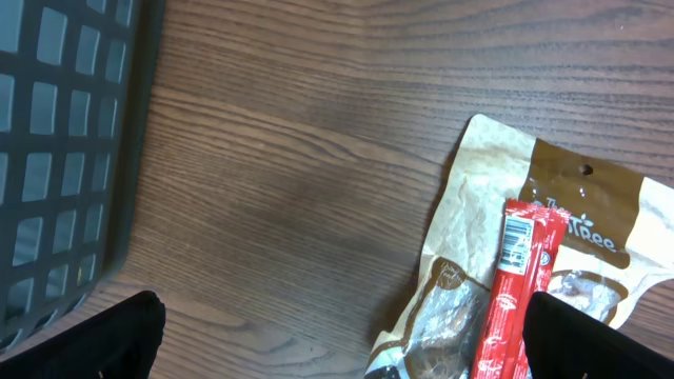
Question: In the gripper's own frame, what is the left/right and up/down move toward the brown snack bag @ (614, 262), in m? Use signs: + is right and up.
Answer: 0.168, -0.057

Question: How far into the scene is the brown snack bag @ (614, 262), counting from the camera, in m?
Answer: 0.205

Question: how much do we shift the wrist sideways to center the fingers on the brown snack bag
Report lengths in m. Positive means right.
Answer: 0.168

